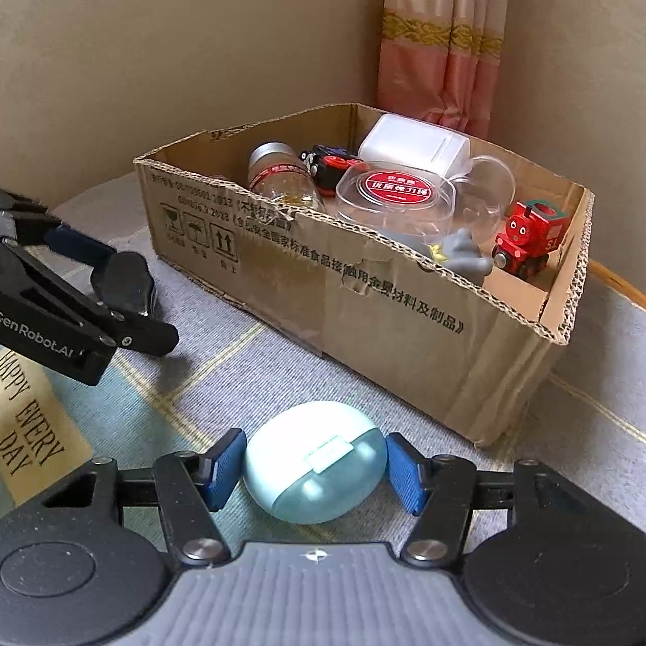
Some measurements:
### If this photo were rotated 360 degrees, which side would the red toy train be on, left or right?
right

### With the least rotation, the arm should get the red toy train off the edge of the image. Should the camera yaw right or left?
left

